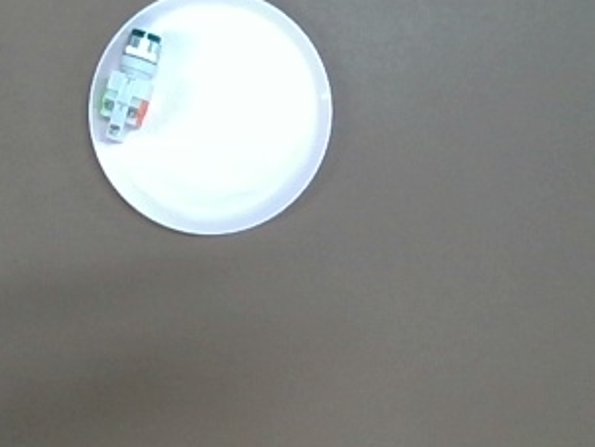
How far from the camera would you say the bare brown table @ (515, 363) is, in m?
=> 0.639 m
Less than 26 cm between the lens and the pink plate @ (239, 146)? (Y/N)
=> N
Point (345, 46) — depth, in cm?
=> 59.8 cm
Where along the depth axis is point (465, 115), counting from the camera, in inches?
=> 24.1 in
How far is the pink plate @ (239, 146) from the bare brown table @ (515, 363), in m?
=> 0.284 m
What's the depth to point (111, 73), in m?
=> 0.547 m
